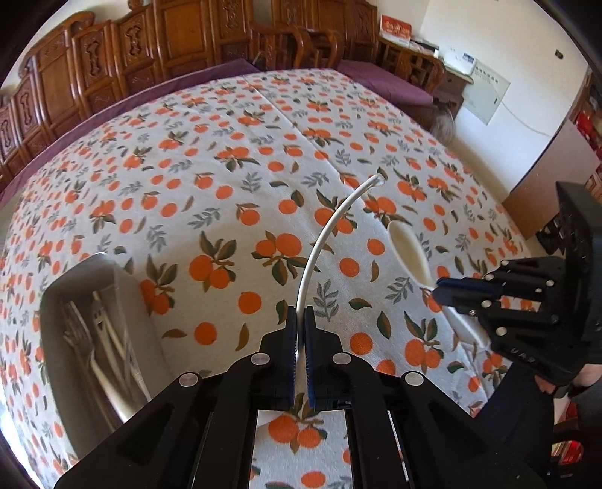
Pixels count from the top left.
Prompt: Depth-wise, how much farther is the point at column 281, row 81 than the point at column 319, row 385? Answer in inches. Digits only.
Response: 15.0

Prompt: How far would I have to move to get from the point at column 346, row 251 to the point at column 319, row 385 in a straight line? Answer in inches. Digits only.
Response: 6.9

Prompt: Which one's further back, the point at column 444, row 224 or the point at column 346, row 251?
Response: point at column 444, row 224

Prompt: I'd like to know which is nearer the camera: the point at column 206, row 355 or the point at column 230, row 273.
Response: point at column 206, row 355

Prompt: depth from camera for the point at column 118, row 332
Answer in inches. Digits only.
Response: 6.5

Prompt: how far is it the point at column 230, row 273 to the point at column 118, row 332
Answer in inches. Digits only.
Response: 5.3

